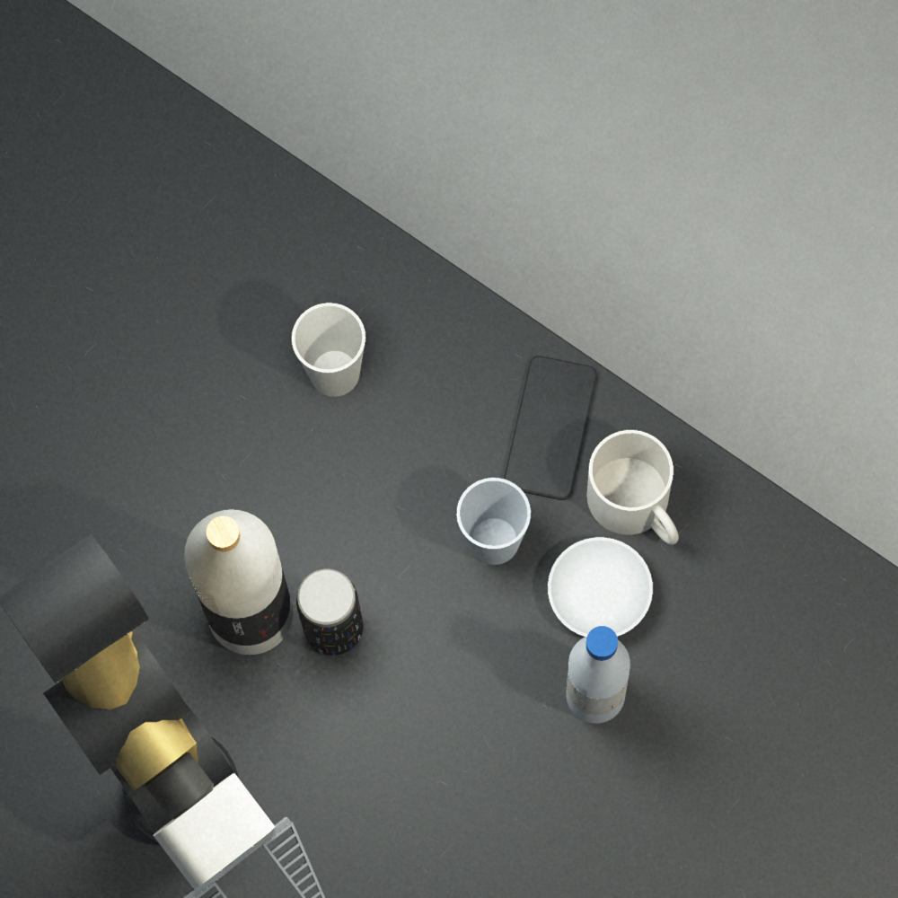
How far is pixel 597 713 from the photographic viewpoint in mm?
3004

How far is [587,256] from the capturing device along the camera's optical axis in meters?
3.92

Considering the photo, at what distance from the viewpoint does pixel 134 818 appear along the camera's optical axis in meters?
3.00

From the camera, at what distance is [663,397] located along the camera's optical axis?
152.16 inches

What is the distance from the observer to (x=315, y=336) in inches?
122.94

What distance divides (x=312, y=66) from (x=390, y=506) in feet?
3.49

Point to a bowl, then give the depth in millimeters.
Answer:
(600, 586), 3088 millimeters

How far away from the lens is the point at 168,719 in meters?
2.60

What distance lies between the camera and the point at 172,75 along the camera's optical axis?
10.733ft

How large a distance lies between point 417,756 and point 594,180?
1.15 meters

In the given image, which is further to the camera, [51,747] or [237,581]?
[51,747]

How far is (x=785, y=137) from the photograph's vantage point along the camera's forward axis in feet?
13.02

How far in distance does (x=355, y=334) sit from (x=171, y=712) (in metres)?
0.63

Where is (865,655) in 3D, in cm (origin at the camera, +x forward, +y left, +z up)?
(306.5, -42.5, -21.1)

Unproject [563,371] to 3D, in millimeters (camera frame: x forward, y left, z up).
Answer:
(3153, -120, 82)

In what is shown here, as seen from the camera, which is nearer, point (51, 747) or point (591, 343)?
point (51, 747)

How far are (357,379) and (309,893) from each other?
540mm

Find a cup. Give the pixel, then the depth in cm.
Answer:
(493,519), 311.1 cm

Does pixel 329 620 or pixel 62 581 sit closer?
pixel 62 581
